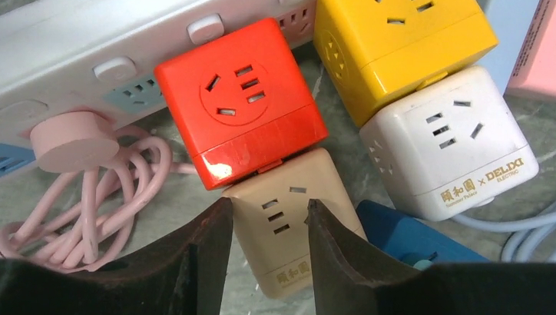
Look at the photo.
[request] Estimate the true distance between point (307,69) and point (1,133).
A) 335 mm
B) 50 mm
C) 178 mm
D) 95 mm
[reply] C)
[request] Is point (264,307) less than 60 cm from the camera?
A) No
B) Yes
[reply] B)
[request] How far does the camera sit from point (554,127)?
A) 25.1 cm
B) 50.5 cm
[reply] A)
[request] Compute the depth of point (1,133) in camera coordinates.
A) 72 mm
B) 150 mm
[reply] B)
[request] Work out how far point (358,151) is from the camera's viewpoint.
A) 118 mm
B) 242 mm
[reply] B)
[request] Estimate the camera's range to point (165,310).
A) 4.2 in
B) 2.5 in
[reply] B)
